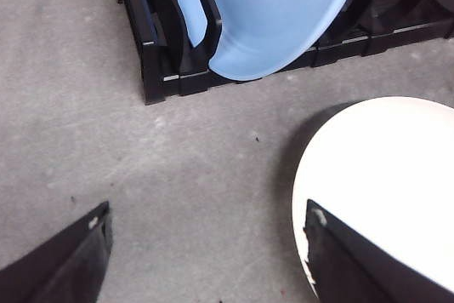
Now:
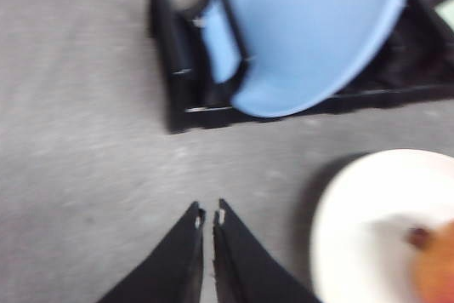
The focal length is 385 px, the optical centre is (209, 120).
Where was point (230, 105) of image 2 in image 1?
[207, 70]
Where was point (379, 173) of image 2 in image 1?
[359, 125]
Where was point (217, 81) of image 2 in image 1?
[192, 44]
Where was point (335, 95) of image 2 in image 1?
[313, 48]
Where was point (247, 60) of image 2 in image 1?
[216, 23]
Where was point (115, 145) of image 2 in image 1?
[92, 121]
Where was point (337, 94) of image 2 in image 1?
[315, 46]
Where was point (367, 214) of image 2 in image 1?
[348, 166]
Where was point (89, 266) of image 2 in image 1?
hidden
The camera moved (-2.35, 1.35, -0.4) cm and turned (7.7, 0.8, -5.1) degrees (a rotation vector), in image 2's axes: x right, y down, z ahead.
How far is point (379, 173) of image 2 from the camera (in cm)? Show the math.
Same point in image 1: (359, 125)
Lens distortion: small
With the camera's turn undone = (359, 125) rotated by (-7.7, -0.8, 5.1) degrees = (351, 190)
Shift in x = 351 − 379 = -28 px
Pixels from centre = 351 − 209 = 142 px
Depth = (focal length × move right − pixels from centre × move ahead) ÷ shift = (385 × (-2.35) − 142 × (-0.4)) ÷ (-28) = (-904.75 − (-56.8)) ÷ (-28) = -847.95 ÷ (-28) = 30.3 cm
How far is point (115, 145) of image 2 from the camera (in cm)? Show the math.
Same point in image 1: (92, 121)
Lens distortion: small
With the camera's turn undone = (92, 121) rotated by (-7.7, -0.8, 5.1) degrees = (83, 162)
Shift in x = 83 − 115 = -32 px
Pixels from centre = 83 − 209 = -126 px
Depth = (focal length × move right − pixels from centre × move ahead) ÷ shift = (385 × (-2.35) − (-126) × (-0.4)) ÷ (-32) = (-904.75 − 50.4) ÷ (-32) = -955.15 ÷ (-32) = 29.8 cm
